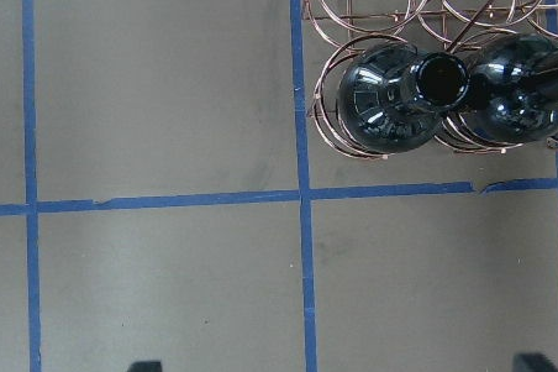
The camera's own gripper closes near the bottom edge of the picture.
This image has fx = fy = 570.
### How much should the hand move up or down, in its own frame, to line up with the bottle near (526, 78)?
8.9 cm up.

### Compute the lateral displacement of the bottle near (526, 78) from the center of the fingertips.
12.6 cm to the right.

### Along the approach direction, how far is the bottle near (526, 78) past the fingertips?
~18.6 cm.

